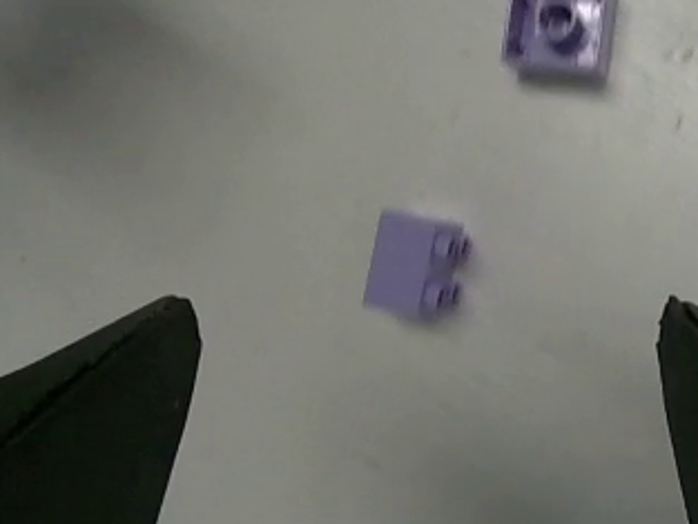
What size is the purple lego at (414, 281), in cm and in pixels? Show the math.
Real span ≈ 3.4 cm
Edges: (405, 320), (430, 216)
Apparent span = sqrt((430 - 405)^2 + (320 - 216)^2) = 107 px
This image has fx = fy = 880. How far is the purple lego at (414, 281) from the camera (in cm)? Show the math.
Depth = focal length * real span / apparent span = 880 * 3.4 / 107 = 28.0 cm
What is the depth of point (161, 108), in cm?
34.3
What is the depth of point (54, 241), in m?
0.355
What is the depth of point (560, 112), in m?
0.299
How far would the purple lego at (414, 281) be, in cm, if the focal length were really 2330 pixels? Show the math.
Depth = focal length * real span / apparent span = 2330 * 3.4 / 107 = 74.0 cm
